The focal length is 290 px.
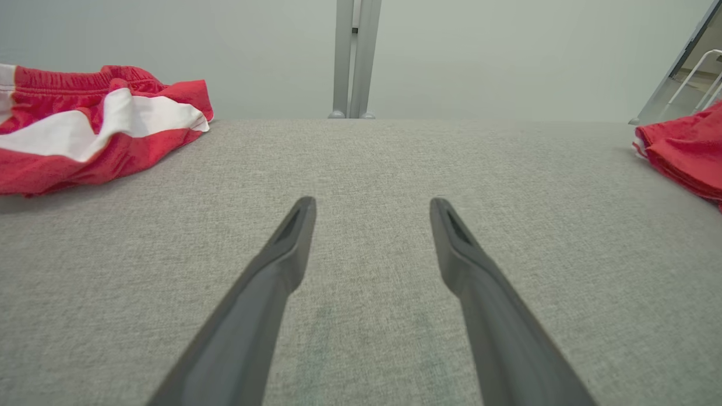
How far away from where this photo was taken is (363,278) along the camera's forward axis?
0.160 m

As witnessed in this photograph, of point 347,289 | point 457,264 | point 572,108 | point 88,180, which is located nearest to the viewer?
point 457,264

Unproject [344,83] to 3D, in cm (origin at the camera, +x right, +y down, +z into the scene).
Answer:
(-3.5, -26.0, 60.7)

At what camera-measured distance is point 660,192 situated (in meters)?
0.269

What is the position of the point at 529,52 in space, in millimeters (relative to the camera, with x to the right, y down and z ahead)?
(404, -360, 650)

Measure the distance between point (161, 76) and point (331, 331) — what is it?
599 mm

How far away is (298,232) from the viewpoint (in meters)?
0.089

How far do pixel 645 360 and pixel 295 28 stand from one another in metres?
0.619

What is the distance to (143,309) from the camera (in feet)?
0.444

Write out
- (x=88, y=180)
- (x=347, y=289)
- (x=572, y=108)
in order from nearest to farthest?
(x=347, y=289)
(x=88, y=180)
(x=572, y=108)

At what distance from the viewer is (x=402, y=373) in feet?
0.416

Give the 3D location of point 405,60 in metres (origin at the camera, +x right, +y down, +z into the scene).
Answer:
(0.095, -0.305, 0.594)

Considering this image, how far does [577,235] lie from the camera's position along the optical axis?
20.3cm

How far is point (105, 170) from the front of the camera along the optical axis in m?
0.184

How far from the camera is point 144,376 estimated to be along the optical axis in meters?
0.116

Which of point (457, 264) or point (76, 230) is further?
point (76, 230)

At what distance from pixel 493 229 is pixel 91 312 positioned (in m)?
0.233

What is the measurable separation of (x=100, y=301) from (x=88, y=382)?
0.038m

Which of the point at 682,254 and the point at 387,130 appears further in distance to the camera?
the point at 387,130

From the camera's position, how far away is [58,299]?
134mm

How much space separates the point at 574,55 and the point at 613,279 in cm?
76.6

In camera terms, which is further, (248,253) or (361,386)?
(248,253)

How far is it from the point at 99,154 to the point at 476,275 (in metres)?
0.232
